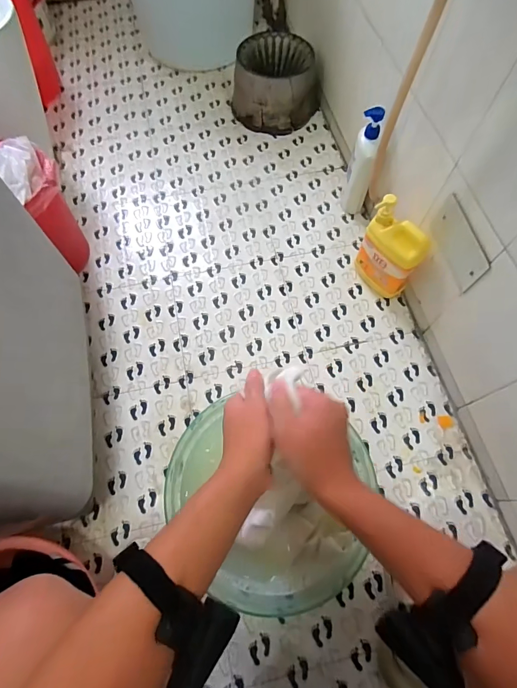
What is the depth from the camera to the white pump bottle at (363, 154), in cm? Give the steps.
Opposite edges: (375, 106), (351, 215)
True span across the view ~ 29.8 cm
Span in the image = sqrt((375 - 351)**2 + (215 - 106)**2) = 112 px
Focal length ~ 370 px
Distance = focal length * true span / span in the image = 370 * 29.8 / 112 = 98.4 cm
